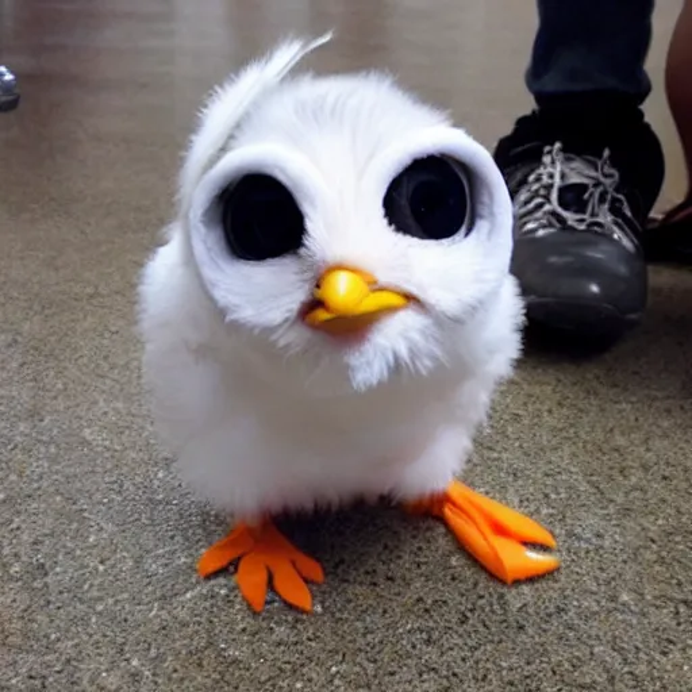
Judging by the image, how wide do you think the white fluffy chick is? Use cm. approx. 20.8 centimeters
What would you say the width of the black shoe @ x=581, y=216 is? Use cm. approx. 10.7 centimeters
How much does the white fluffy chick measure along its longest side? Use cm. approx. 31.3 centimeters
